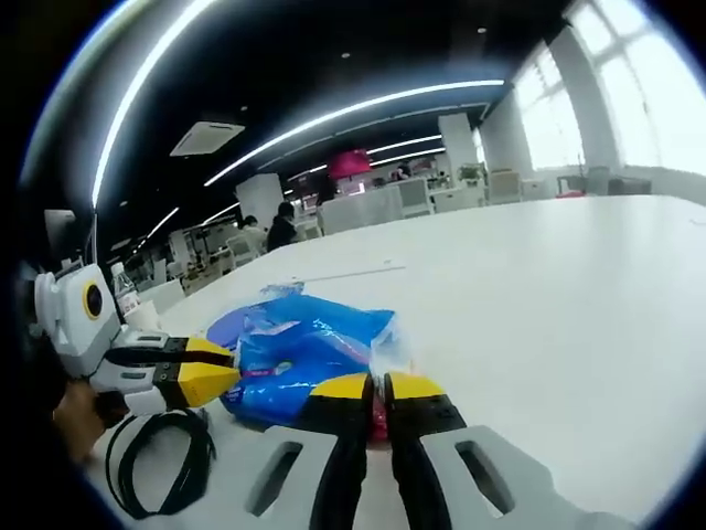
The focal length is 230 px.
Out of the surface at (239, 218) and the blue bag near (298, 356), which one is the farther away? surface at (239, 218)
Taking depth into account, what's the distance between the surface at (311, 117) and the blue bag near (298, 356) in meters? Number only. 4.47
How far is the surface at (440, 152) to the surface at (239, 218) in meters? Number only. 5.09
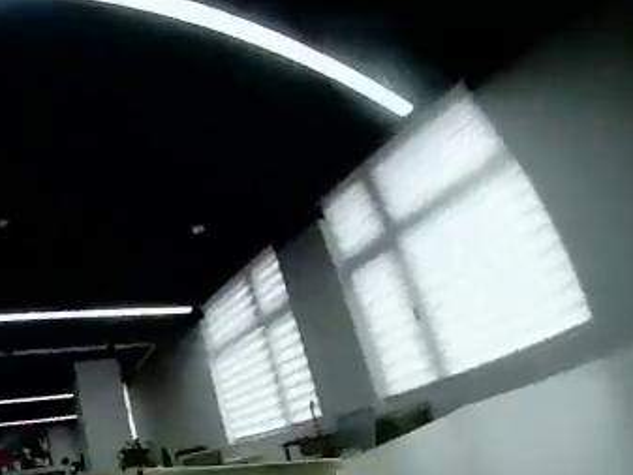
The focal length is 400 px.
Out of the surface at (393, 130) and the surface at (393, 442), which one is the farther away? surface at (393, 130)
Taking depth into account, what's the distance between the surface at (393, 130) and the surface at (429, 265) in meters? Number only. 1.07
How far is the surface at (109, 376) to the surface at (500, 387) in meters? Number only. 5.34
